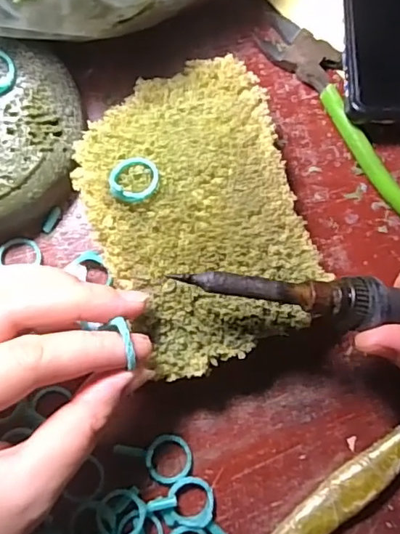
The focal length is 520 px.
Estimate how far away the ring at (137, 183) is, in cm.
22.7
